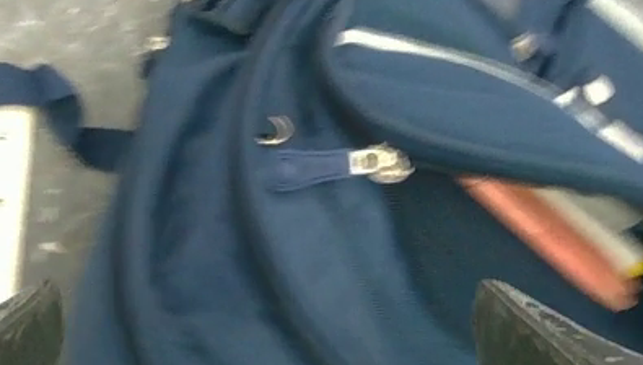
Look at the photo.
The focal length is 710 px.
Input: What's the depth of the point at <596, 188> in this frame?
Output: 217 mm.
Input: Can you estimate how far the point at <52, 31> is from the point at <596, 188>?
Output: 303 mm.
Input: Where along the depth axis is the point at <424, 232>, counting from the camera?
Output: 262 mm.
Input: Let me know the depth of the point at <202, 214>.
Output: 262 mm.
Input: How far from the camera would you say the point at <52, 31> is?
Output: 390 mm.
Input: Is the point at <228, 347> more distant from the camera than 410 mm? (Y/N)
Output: N.
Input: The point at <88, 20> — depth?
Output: 401 mm.
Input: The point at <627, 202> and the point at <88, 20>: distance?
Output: 307 mm.
